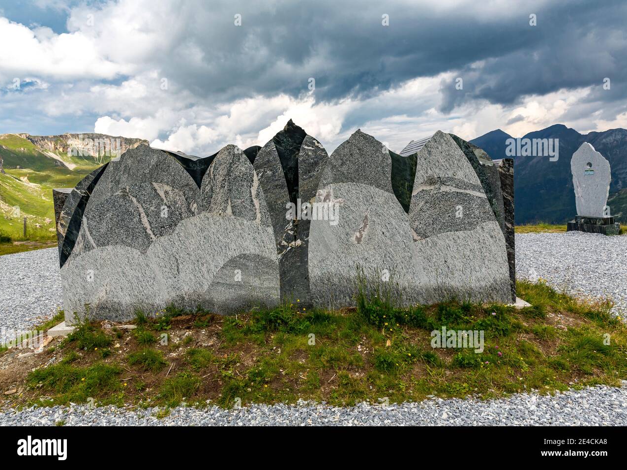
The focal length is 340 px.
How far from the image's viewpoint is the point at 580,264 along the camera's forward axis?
38.0ft

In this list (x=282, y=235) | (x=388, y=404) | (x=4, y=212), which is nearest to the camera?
(x=388, y=404)

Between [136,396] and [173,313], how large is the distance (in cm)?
215

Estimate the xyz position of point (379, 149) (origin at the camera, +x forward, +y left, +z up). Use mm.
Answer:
(6903, -1337, 1734)

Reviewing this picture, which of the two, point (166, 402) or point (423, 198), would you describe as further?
point (423, 198)

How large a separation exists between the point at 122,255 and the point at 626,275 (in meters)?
13.9

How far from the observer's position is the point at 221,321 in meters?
6.73

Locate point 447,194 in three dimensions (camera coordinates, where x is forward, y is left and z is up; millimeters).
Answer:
(6932, -2724, 828)

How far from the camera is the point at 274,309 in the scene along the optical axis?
674 centimetres

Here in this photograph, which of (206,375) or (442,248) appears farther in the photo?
(442,248)

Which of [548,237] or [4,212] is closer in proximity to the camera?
[548,237]

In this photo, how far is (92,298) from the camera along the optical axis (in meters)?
7.19

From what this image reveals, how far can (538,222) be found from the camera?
76.6 feet

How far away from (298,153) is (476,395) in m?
5.23

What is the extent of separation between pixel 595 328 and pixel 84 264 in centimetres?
1018

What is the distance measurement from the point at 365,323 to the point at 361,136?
369 cm

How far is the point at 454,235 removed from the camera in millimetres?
6905

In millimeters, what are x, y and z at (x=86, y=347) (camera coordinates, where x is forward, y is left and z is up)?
(6200, 4148, -2055)

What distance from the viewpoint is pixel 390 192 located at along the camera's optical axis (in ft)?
22.5

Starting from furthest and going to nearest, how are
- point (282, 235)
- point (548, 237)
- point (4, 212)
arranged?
point (4, 212) > point (548, 237) > point (282, 235)

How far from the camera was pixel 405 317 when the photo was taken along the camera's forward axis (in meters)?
6.28

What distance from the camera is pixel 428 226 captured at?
6884 millimetres

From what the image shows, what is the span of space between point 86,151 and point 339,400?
29.8ft
